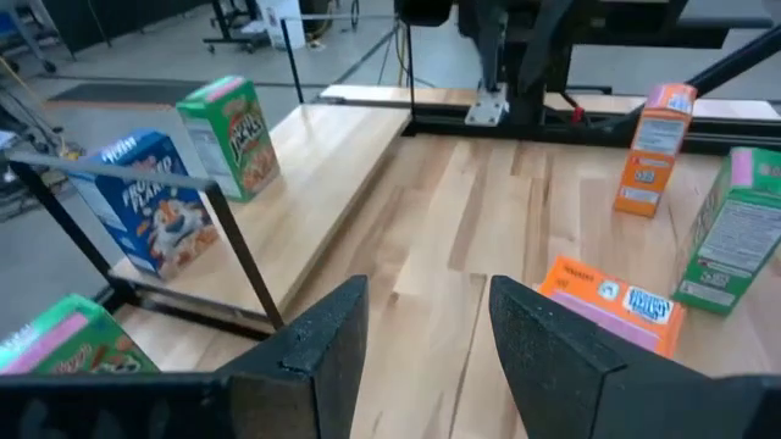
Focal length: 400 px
| wrist frame vert delta from the gripper axis to the small green cardboard cereal box near (75, 342) (millimeters; use signs: + is down) | 95 |
| fingertip approach offset of the small green cardboard cereal box near (75, 342) (millimeters) | 103 |
| axial distance tip to the blue cereal box near (153, 215) (millimeters) | 227 |
| lateral correction for the blue cereal box near (153, 215) | left |
